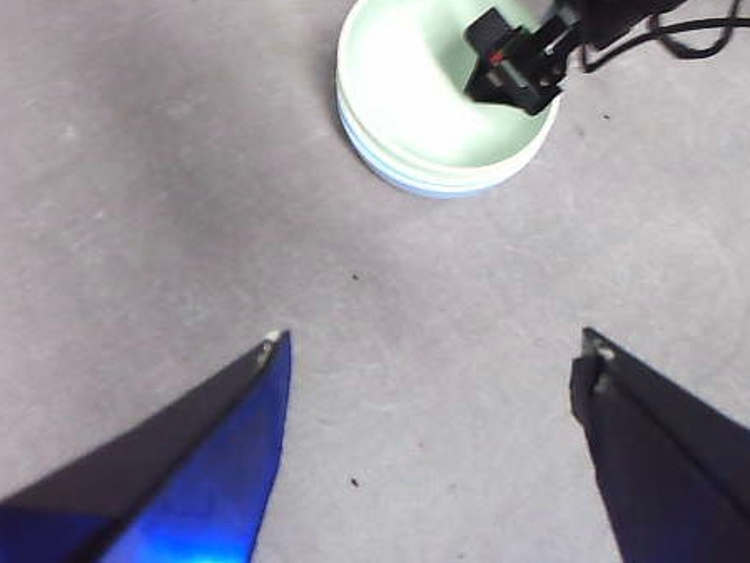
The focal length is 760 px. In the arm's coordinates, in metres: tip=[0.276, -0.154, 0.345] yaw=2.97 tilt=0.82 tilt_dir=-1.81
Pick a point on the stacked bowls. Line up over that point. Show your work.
Stacked bowls: at (431, 94)
Going straight down, the gripper lands at: (395, 510)
Offset right in the image ≈ 0.019 m
Offset up in the image ≈ 0.254 m
Image right, in the arm's axes = (cos(yaw), sin(yaw)) = (cos(2.97), sin(2.97)) = (-0.985, 0.171)
Image up, in the arm's axes = (-sin(yaw), cos(yaw)) = (-0.171, -0.985)
Move = offset right × image right + offset up × image up = 0.019 × (-0.985, 0.171) + 0.254 × (-0.171, -0.985) = (-0.062, -0.247) m
New position = tip + move = (0.276, -0.154) + (-0.062, -0.247) = (0.214, -0.401) m
Length of the move = √((-0.062)² + (-0.247)²) = 0.255 m
Already lined up (within 0.02 m)? 0.255 ≥ 0.02, so no
